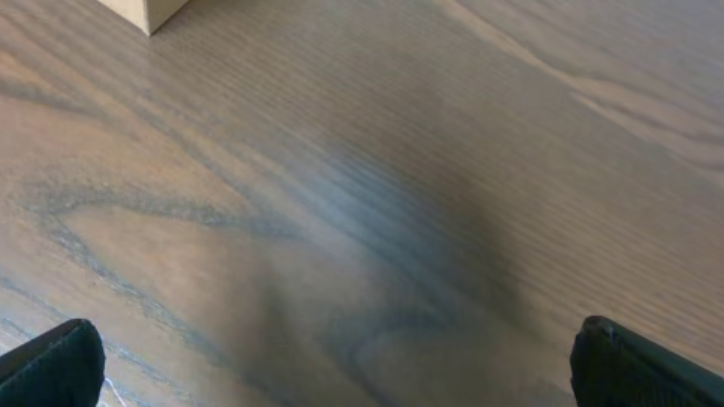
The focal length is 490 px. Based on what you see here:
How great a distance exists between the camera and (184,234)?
8.37 inches

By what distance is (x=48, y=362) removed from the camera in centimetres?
7.9

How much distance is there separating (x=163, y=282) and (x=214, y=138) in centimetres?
7.3

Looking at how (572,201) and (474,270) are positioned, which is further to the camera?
(572,201)

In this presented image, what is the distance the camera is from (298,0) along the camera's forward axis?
0.915ft

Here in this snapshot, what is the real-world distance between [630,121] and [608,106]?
0.02 metres

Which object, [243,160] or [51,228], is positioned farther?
[243,160]

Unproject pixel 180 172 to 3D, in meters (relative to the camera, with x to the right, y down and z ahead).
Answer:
(-0.085, -0.014, 0.221)

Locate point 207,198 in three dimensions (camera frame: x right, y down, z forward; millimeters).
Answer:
(-72, -3, 221)

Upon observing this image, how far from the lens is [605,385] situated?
0.284ft

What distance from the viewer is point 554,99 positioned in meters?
0.32

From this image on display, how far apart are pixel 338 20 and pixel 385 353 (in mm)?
188

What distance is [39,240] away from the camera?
0.19 m

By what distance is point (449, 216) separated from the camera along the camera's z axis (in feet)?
0.85

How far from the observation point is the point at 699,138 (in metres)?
0.35

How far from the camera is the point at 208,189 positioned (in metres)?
0.22

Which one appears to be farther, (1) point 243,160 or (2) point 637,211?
(2) point 637,211

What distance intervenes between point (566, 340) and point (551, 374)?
0.067 feet

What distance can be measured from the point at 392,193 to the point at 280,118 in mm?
70

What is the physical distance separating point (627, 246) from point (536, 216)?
6.0 centimetres

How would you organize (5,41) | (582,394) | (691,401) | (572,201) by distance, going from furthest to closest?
(572,201)
(5,41)
(582,394)
(691,401)

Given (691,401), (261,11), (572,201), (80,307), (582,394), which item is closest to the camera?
(691,401)

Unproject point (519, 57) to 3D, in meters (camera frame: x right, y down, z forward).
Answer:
(0.103, -0.096, 0.320)
